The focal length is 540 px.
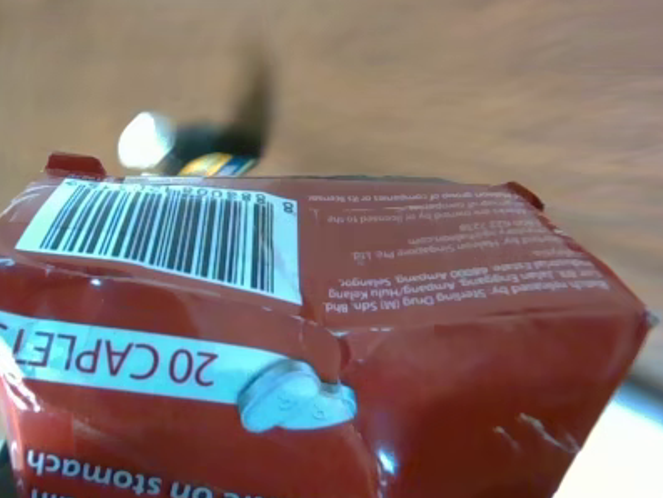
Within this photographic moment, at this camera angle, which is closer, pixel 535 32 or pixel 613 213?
pixel 613 213

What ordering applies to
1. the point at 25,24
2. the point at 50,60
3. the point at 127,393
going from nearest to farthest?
1. the point at 127,393
2. the point at 50,60
3. the point at 25,24

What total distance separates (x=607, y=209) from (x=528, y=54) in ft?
0.325

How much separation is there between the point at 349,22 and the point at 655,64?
0.195 m

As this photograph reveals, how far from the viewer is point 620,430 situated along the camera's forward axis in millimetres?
274

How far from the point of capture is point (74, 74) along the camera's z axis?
2.099 feet

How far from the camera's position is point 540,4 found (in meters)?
0.325

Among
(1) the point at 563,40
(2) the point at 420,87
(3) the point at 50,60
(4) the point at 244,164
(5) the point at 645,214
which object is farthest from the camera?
(3) the point at 50,60

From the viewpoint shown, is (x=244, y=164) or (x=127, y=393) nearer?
(x=127, y=393)

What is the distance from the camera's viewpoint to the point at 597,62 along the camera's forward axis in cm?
30.9

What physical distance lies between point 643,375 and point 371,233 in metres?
0.283

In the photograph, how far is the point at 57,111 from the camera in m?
0.668

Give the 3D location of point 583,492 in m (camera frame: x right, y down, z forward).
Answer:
(0.123, 0.120, 0.283)

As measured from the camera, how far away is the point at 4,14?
769 mm

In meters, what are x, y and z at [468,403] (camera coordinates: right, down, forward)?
(0.014, 0.016, 0.057)

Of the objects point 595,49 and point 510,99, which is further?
point 510,99

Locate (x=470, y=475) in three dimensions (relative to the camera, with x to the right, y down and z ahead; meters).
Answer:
(0.014, 0.024, 0.059)

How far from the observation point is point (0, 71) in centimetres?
78.1

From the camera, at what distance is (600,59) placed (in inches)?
12.14

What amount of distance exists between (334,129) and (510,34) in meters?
0.131

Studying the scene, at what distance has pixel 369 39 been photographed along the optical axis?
0.390 m

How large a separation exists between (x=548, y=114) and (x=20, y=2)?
2.477 feet
